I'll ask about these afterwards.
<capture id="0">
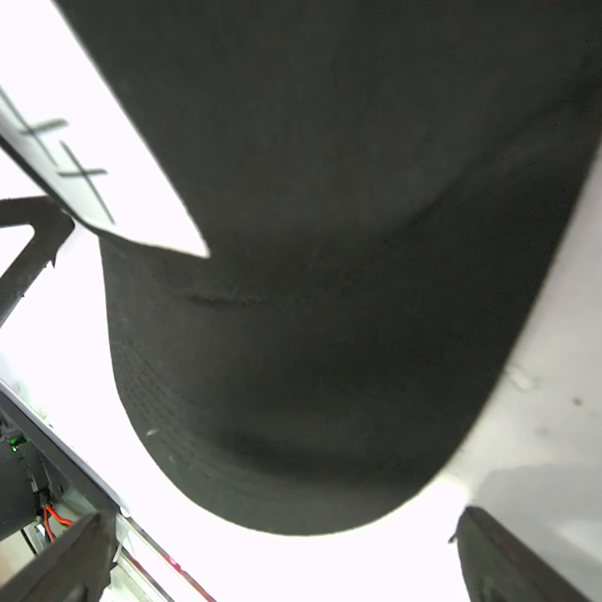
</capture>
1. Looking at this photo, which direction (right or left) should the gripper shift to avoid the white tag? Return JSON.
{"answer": "right"}
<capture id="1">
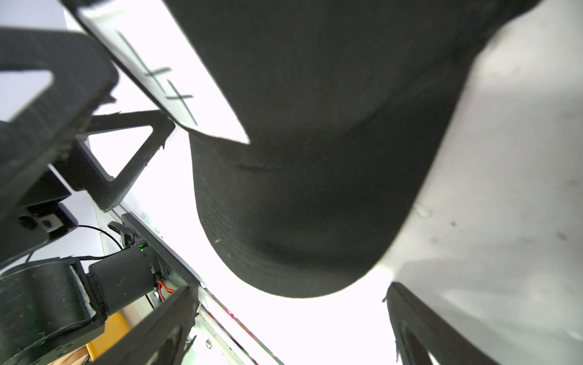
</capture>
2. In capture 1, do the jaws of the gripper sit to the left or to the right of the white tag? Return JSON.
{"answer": "right"}
